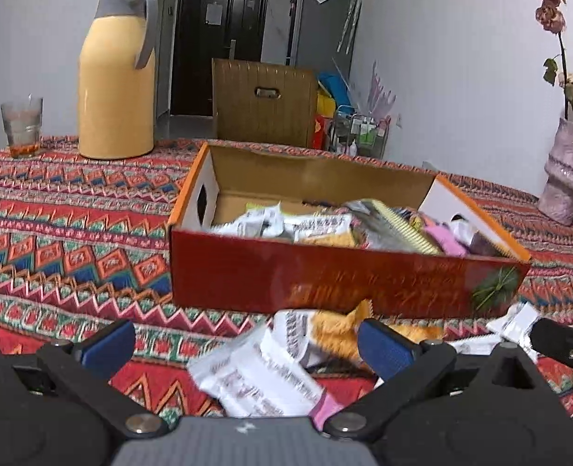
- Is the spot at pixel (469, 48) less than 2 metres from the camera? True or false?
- True.
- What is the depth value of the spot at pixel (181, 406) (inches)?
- 7 inches.
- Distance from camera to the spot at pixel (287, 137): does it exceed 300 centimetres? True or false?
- False.
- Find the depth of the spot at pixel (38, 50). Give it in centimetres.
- 200 centimetres.
